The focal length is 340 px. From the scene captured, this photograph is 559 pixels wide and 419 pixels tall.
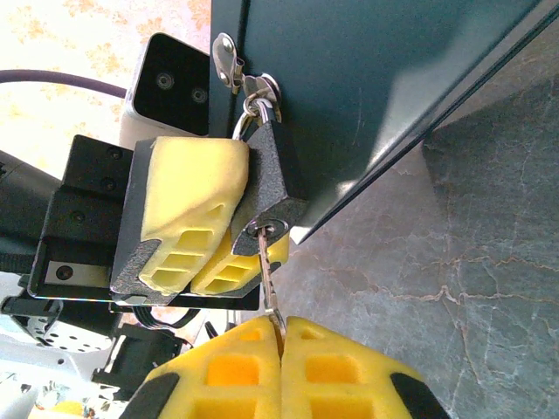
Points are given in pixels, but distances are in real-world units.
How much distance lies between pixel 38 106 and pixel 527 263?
706mm

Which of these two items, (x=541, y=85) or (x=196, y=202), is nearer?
(x=196, y=202)

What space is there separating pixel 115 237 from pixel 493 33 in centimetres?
14.6

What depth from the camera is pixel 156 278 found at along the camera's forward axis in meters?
0.121

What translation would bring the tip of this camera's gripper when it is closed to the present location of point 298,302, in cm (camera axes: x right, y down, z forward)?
(1.4, 5.7, 23.6)

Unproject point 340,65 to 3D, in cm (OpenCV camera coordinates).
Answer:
(1.4, -3.4, 8.2)

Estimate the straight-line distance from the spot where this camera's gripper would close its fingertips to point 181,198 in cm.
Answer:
4.8

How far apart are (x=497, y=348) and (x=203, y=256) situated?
12.0 cm

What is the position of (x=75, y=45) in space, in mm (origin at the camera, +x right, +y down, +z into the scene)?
(-342, -265, 557)

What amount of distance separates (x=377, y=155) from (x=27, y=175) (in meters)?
0.202

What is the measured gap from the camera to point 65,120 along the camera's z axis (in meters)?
0.590

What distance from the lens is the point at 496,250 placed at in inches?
5.91

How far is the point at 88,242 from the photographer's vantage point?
0.465 feet

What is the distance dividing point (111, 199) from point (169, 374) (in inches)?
4.11

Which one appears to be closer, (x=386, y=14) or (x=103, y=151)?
(x=386, y=14)

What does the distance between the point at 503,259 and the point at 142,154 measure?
0.499 feet

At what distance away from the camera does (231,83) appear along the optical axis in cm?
12.5

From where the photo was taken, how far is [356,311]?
0.233 m

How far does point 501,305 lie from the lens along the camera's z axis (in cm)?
13.9

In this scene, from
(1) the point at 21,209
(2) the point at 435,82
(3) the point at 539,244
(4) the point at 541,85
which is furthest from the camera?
(1) the point at 21,209

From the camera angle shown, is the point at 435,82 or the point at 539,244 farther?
the point at 539,244

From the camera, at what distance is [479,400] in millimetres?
133

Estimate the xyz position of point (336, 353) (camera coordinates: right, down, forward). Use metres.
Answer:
(0.011, 0.031, 0.071)

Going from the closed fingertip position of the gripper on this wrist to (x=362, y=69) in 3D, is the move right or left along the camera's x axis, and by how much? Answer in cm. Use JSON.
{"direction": "right", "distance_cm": 1.8}

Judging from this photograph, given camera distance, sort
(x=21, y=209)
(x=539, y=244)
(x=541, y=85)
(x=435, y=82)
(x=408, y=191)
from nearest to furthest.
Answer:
(x=435, y=82) < (x=539, y=244) < (x=541, y=85) < (x=21, y=209) < (x=408, y=191)

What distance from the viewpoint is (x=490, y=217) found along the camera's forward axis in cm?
16.0

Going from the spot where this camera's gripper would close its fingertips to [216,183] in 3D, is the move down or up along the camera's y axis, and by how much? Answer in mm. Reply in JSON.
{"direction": "up", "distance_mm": 42}
